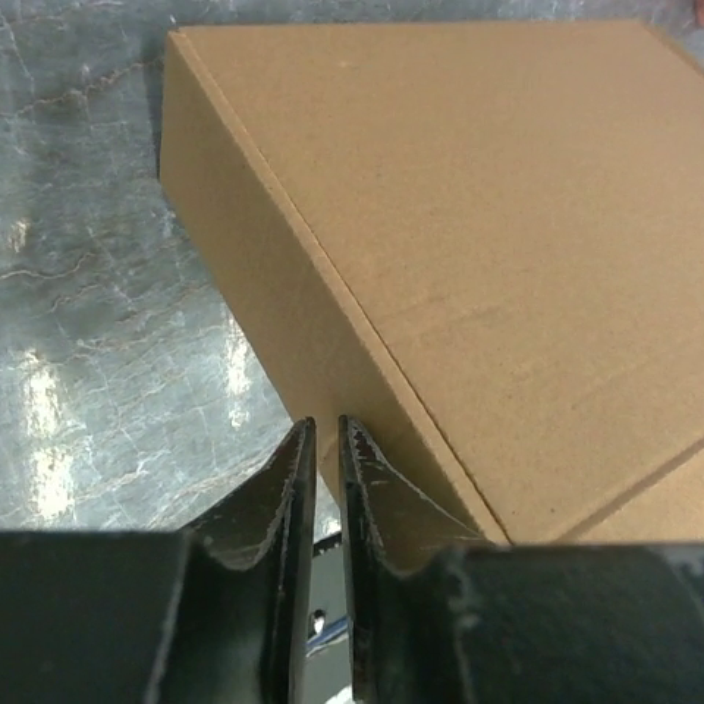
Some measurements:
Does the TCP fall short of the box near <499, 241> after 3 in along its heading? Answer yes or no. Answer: no
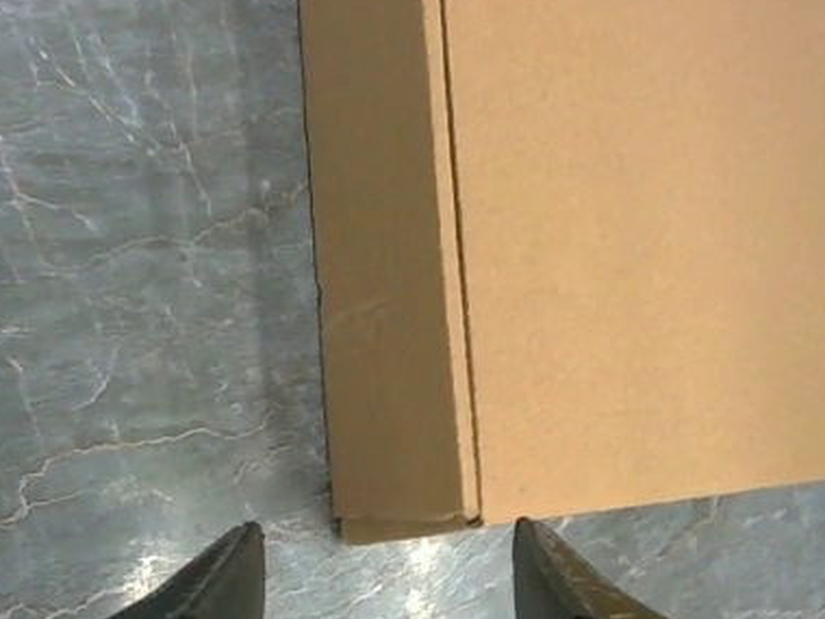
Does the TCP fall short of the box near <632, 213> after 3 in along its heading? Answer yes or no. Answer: yes
